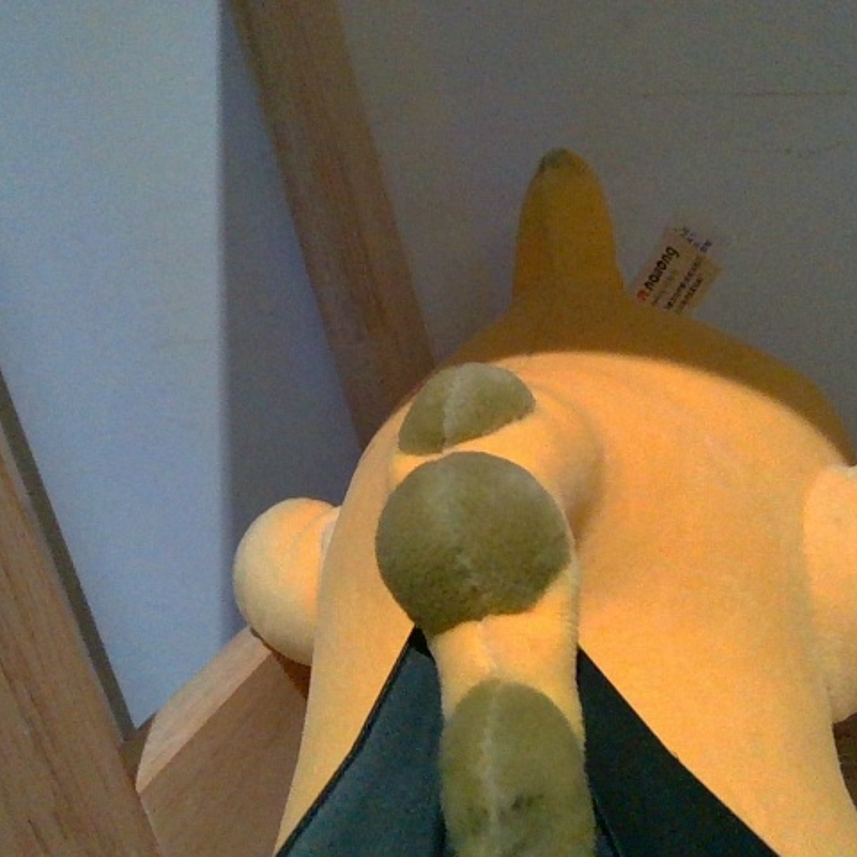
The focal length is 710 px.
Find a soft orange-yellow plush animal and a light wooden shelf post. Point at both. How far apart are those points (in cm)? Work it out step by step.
Soft orange-yellow plush animal: at (686, 534), depth ≈ 11.5 cm
Light wooden shelf post: at (336, 215), depth ≈ 28.5 cm
Gap across the image ≈ 12.9 cm
Depth gap = 28.5 − 11.5 = 17.0 cm
Distance = √(gap across the image² + depth gap²) = √(12.9² + 17.0²) = 21.3 cm
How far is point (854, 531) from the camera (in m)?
0.137
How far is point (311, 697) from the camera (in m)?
0.119
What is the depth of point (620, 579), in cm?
10.5
